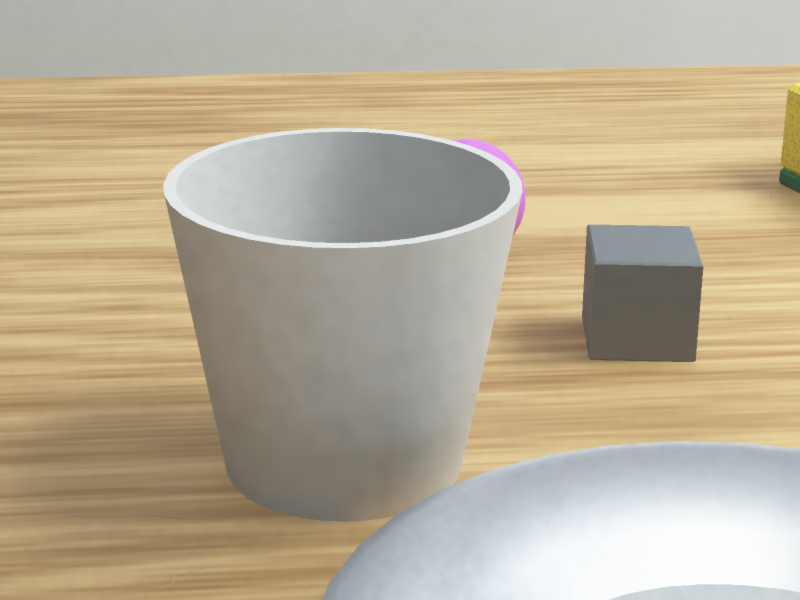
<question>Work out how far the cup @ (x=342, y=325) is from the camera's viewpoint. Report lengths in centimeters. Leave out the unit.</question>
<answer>42</answer>
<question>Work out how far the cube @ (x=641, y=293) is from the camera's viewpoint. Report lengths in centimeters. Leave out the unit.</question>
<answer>53</answer>
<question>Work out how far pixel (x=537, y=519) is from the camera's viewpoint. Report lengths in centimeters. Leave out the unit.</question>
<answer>42</answer>
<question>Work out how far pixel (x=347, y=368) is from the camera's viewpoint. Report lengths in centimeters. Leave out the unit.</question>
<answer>42</answer>
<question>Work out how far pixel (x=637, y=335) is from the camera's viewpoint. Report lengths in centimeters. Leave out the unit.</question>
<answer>53</answer>
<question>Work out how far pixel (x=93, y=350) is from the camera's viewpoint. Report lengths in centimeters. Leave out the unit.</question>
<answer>54</answer>
